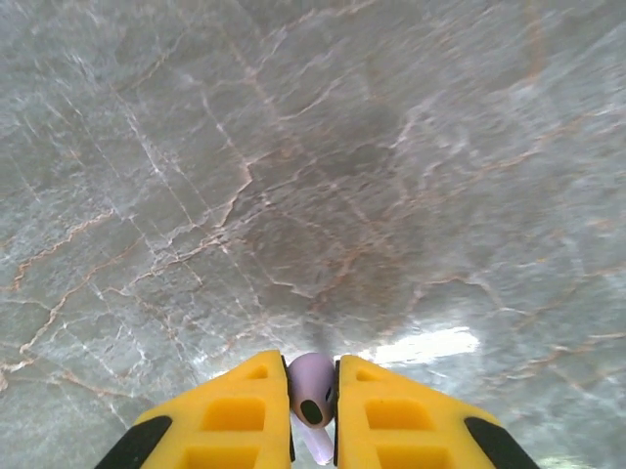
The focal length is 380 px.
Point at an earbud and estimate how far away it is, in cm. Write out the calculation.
Location: (311, 370)
Opposite edges: (311, 353), (311, 427)
Size in the image = 427 − 353 = 74 px
Real size ≈ 1.7 cm
Distance from the camera = focal length × real size ÷ size in the image = 380 × 1.7 ÷ 74 = 8.7 cm
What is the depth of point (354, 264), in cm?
10.8
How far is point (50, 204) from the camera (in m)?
0.110
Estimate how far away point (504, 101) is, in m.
0.097
